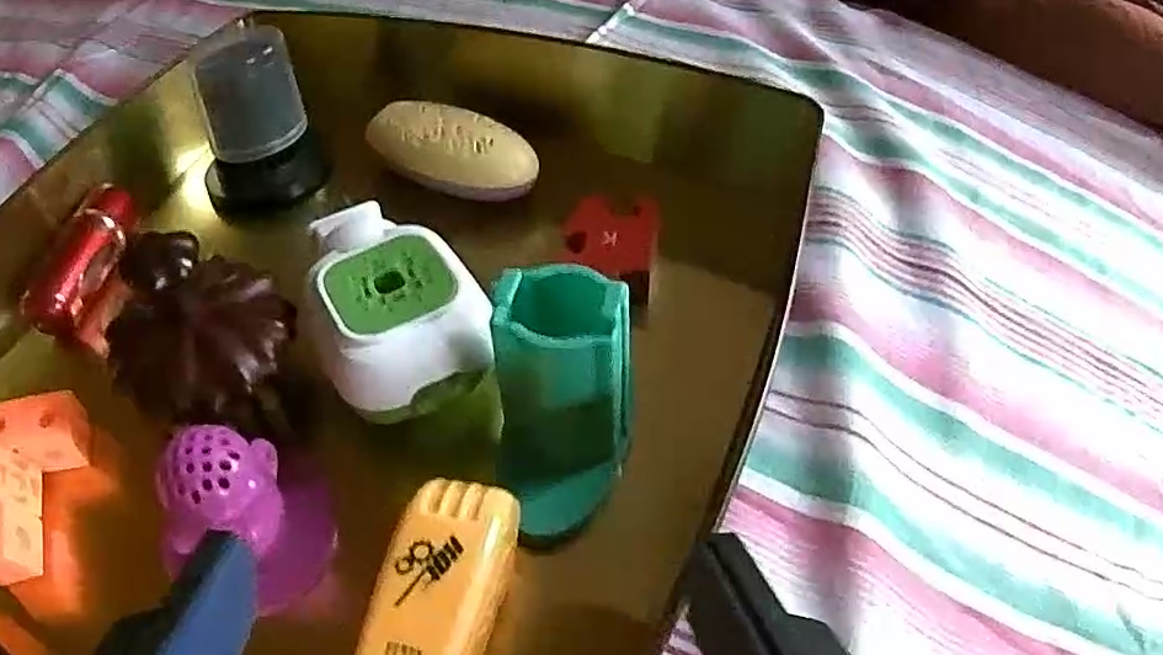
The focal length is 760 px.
(1) A scan reads the image's pixels row by row starting from the bottom. Which does it reach first, the brown fluted mould or the purple perforated ball?
Solution: The purple perforated ball.
(2) If the arm slides the purple perforated ball to the left in the image, does that move it toward or away from the green tube?
Solution: Away from.
(3) If the camera moved only as far as the soap bar is away, would it still fall short of the green tube?
Solution: No.
(4) If a ripple spread out evenly in all directions from the camera, which object would it pass second, the purple perforated ball or the soap bar?
Solution: The soap bar.
(5) A point one quarter of the way from the brown fluted mould toward the green tube lies on which side of the brown fluted mould, left or right?
Solution: Right.
(6) Would a coin placed midway between the soap bar and the purple perforated ball be on the left of the purple perforated ball in the photo?
Solution: No.
